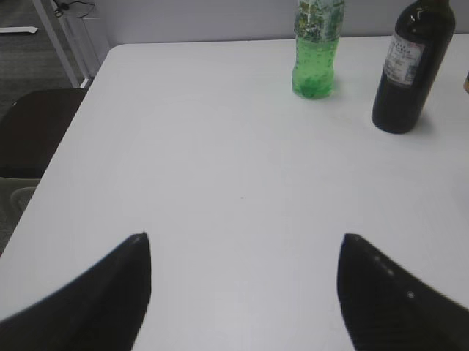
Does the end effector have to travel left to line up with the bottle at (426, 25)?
Nope.
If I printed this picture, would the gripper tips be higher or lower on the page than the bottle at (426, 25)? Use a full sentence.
In the picture, the gripper tips appear lower than the bottle at (426, 25).
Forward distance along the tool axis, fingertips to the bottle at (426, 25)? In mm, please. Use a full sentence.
Along the gripper's pointing direction, the bottle at (426, 25) lies ahead of the fingertips by 305 millimetres.
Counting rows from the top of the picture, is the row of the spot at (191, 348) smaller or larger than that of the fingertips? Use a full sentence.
The row number is larger for the spot at (191, 348).
